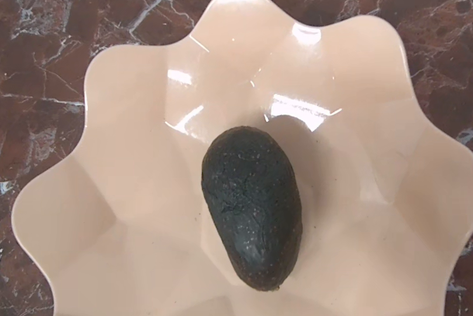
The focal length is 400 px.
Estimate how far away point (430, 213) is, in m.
0.209
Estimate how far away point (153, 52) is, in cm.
26.3
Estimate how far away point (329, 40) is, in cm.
25.0
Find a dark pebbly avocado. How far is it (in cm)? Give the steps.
Pixel: (250, 186)
Opposite edges: (214, 222), (298, 193)
Span in the image = sqrt((298 - 214)^2 + (222 - 193)^2) = 89 px
Real span: about 5.0 cm
Depth = focal length * real span / span in the image = 400 * 5.0 / 89 = 22.5 cm
